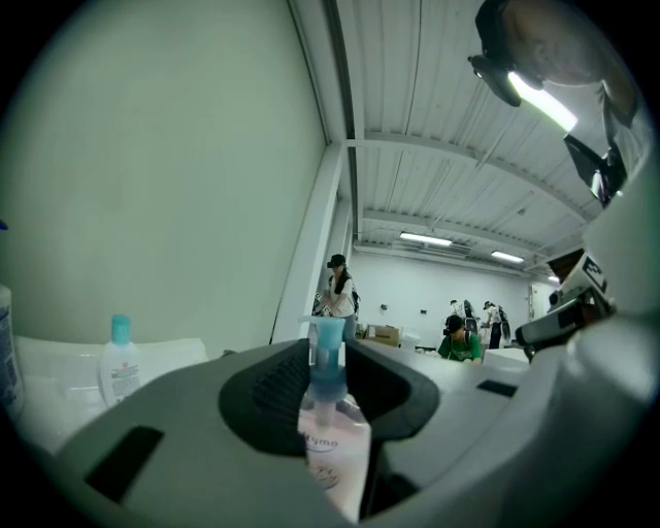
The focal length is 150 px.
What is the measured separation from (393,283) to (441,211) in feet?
6.490

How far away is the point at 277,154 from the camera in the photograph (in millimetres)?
710

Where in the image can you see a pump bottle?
(332, 446)

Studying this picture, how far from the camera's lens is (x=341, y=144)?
137.5cm

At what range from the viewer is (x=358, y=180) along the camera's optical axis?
6.515ft

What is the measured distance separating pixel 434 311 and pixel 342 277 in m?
3.139

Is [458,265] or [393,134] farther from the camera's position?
[458,265]

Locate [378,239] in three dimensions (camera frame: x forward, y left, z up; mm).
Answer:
(3625, -1258, 589)

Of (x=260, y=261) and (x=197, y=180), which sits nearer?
(x=197, y=180)

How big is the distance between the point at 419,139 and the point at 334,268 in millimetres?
1741

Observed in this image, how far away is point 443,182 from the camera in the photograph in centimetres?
176.7

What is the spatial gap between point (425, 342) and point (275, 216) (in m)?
4.194

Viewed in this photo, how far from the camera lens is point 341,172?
180.5 centimetres

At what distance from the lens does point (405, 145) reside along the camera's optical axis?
1.317m

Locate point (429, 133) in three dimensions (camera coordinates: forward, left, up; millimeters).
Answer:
(1226, -1130, 1440)

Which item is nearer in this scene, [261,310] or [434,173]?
[261,310]

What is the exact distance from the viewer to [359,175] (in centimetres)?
189.3

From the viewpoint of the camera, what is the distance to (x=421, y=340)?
3.230 metres
